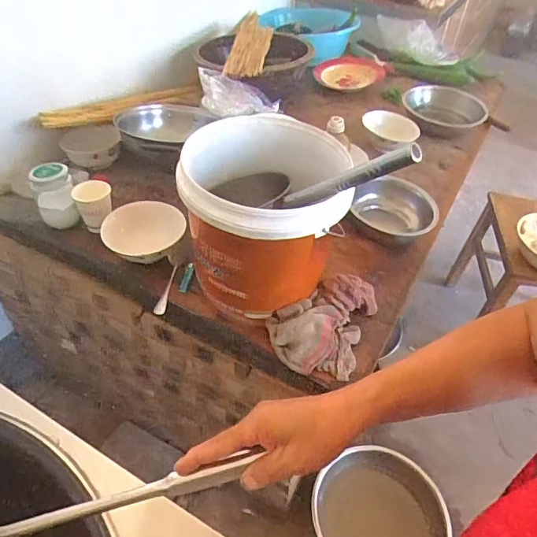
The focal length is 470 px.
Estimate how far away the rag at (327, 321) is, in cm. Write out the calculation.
Edge pixels: (272, 314), (374, 314)
Real size ≈ 17.5 cm
Size in the image = 374 - 272 = 102 px
Distance from the camera = focal length × real size / size in the image = 470 × 17.5 / 102 = 80.6 cm
